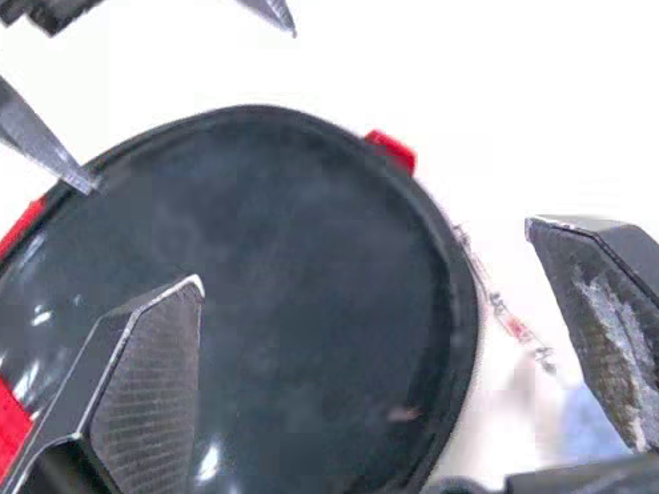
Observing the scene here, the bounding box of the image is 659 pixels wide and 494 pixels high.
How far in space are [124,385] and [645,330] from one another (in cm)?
6.7

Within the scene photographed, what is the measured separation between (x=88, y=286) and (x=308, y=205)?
0.090 meters

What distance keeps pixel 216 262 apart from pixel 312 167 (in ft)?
0.167

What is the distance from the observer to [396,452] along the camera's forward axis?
15.6 centimetres

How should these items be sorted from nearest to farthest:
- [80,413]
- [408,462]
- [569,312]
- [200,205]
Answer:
[80,413], [569,312], [408,462], [200,205]

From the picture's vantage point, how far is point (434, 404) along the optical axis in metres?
0.159

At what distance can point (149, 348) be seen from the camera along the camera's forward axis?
78mm

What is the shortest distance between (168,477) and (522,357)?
0.431 ft

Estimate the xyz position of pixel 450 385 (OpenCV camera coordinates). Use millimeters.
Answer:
(37, 42, 161)

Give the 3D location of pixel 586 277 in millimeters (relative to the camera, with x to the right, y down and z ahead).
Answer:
(39, 5, 81)

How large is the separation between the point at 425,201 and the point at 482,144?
0.146 feet

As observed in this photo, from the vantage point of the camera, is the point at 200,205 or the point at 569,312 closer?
the point at 569,312

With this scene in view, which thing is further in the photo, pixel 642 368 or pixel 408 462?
pixel 408 462

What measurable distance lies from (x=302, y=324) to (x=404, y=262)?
40 mm

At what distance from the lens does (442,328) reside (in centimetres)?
16.8

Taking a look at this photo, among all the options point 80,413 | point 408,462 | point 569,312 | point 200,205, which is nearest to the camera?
point 80,413

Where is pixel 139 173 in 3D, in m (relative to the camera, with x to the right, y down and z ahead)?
(-0.076, -0.029, 0.208)

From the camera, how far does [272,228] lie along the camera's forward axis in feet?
0.640

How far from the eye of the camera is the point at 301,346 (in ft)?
0.574

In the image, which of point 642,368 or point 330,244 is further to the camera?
point 330,244

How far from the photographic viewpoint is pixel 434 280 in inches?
6.91

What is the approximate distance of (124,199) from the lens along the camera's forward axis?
206 mm

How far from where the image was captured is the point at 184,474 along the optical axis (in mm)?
79
